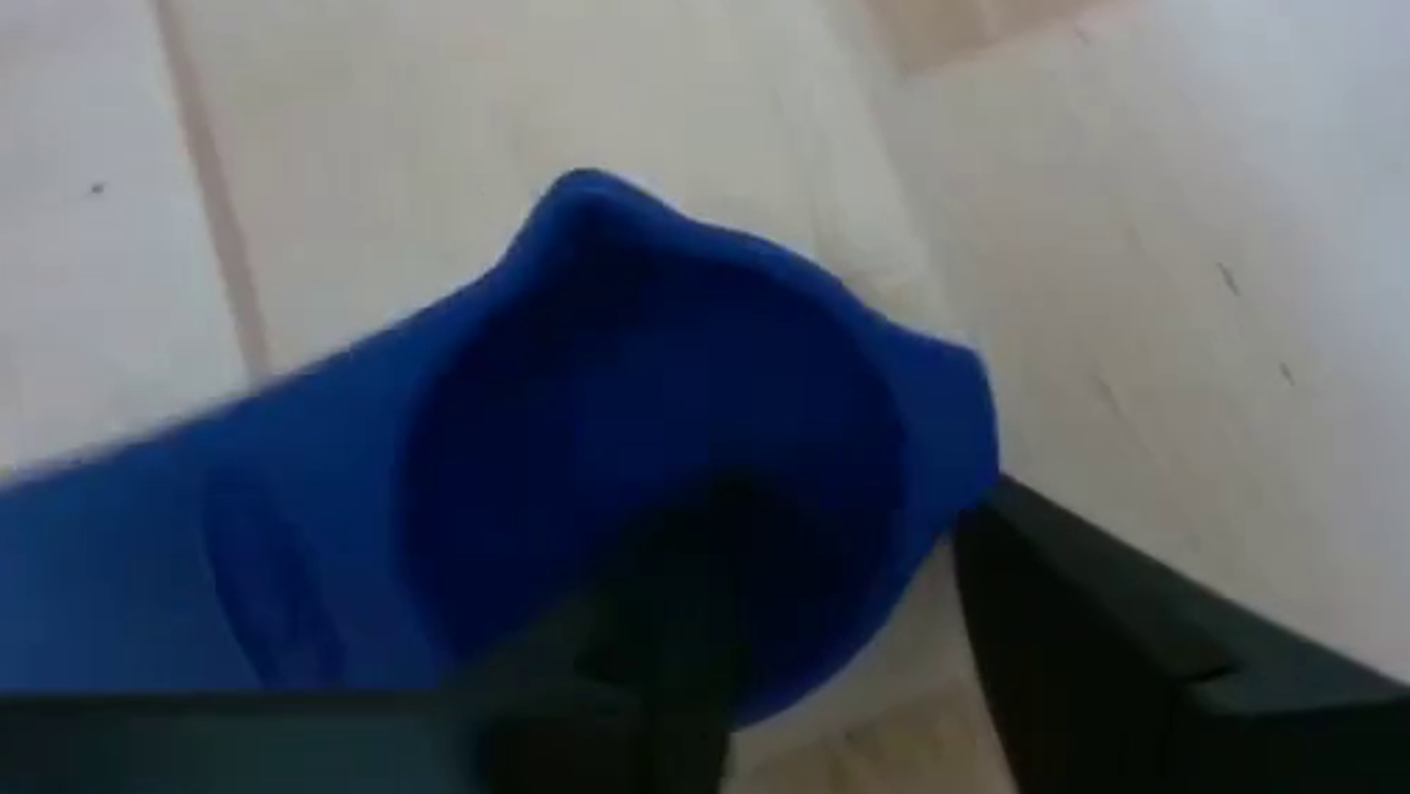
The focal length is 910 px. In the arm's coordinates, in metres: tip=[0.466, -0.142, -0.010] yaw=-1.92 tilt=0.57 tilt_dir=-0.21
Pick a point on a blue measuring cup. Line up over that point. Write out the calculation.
Blue measuring cup: at (670, 454)
Where the gripper would land: (844, 508)
Gap right in the image ≈ -0.019 m
Gap up in the image ≈ 0.005 m
Image right, in the arm's axes = (cos(yaw), sin(yaw)) = (cos(-1.92), sin(-1.92)) = (-0.342, -0.940)
Image up, in the arm's axes = (-sin(yaw), cos(yaw)) = (0.940, -0.342)
Move = gap right × image right + gap up × image up = -0.019 × (-0.342, -0.940) + 0.005 × (0.940, -0.342) = (0.011, 0.016) m
Target = tip + move = (0.466, -0.142) + (0.011, 0.016) = (0.477, -0.126) m
Distance to move = √(0.011² + 0.016²) = 0.019 m
Lined up already (within 0.02 m)? 0.019 < 0.02, so yes
